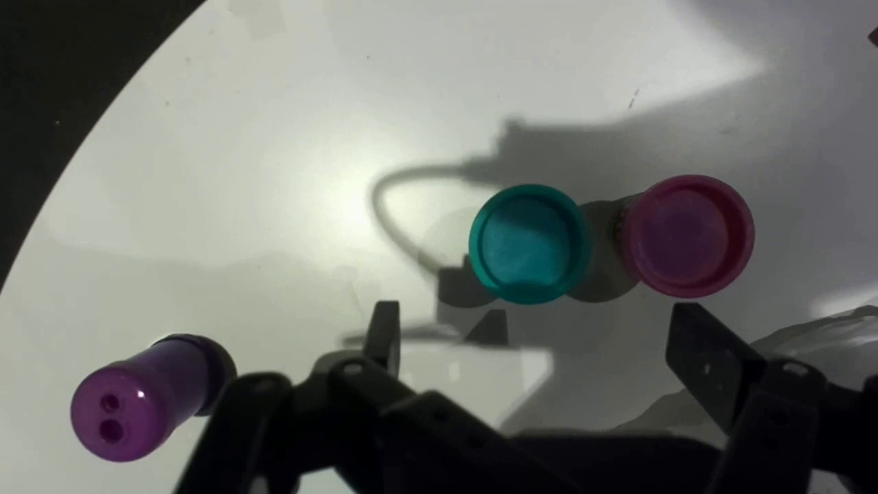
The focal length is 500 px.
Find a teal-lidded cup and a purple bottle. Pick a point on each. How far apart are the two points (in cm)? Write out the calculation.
Teal-lidded cup: pixel (530, 243), depth: about 21.5 cm
Purple bottle: pixel (134, 404), depth: about 22.7 cm
Gap across the image: about 19.0 cm
Depth gap = 22.7 - 21.5 = 1.2 cm
Straight-line distance = sqrt(gap across the image^2 + depth gap^2) = sqrt(19.0^2 + 1.2^2) = 19.0 cm
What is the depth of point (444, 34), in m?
0.255
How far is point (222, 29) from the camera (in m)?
0.261
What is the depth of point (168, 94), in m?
0.267
